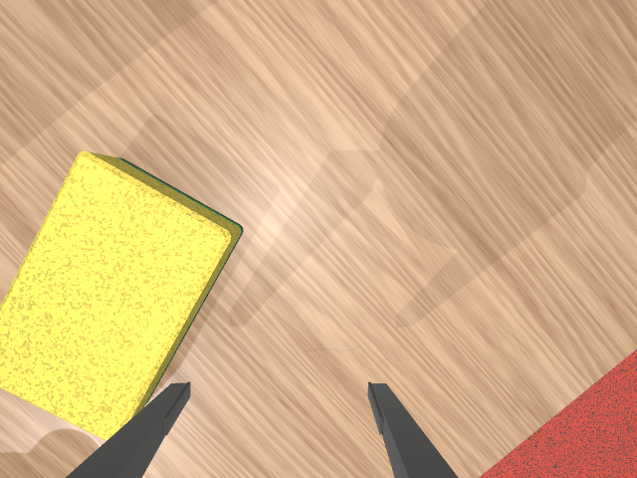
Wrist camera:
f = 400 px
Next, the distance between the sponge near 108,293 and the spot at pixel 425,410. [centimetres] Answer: ~14.8 cm
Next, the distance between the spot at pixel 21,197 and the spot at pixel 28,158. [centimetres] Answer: ~1.7 cm
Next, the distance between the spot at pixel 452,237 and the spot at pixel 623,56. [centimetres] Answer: ~10.7 cm
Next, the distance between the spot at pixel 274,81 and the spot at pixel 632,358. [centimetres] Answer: ~136.4 cm
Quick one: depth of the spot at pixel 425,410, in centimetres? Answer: ~19.1 cm
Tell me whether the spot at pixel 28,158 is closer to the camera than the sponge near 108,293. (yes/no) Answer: no
